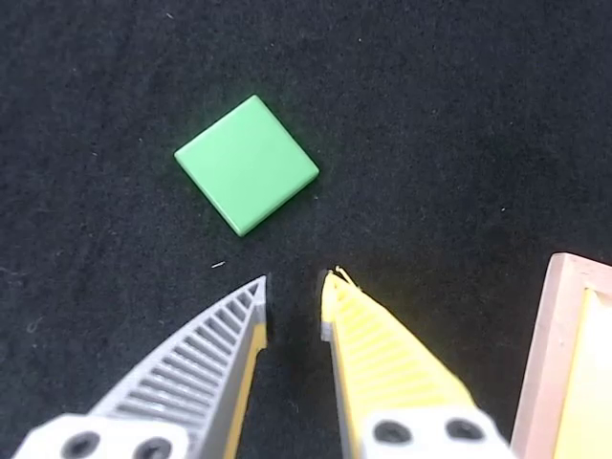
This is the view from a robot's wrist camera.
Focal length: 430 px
| the green square near (247, 163) - width (cm) | 3 |
